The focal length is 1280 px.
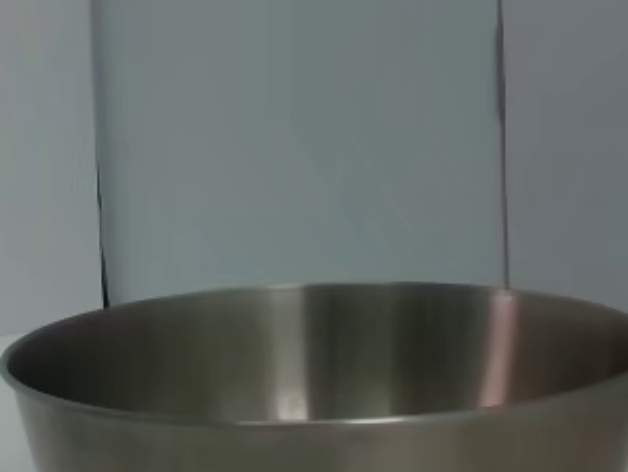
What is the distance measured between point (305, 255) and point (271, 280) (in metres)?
0.04

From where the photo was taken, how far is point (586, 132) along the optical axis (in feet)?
2.15

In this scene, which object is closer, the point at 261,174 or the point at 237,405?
the point at 237,405

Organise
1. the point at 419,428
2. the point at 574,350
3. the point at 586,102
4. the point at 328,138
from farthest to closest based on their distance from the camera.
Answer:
the point at 328,138 > the point at 586,102 > the point at 574,350 > the point at 419,428

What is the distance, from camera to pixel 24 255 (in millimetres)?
940

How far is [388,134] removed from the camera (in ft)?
2.48

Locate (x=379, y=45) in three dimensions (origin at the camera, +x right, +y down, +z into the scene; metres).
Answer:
(0.038, -0.111, 0.750)

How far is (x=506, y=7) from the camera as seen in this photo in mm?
681

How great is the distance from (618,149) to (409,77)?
0.14 meters

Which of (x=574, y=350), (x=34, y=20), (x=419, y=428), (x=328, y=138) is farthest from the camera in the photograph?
(x=34, y=20)

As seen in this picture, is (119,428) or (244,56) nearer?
(119,428)

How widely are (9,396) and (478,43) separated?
341mm

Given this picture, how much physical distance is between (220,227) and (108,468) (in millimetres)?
519

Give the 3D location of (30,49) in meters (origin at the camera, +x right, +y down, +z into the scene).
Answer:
(-0.208, -0.137, 0.930)

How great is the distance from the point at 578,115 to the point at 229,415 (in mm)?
247

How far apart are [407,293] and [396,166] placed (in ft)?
0.74

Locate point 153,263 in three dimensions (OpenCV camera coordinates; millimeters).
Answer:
(-120, 21, 951)

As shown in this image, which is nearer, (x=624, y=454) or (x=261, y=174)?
(x=624, y=454)

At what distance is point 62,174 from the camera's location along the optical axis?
3.143 feet

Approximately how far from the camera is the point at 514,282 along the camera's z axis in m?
0.70

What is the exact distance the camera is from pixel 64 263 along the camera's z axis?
96.4cm

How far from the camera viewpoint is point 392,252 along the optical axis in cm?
76.6

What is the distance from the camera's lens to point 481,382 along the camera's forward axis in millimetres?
513
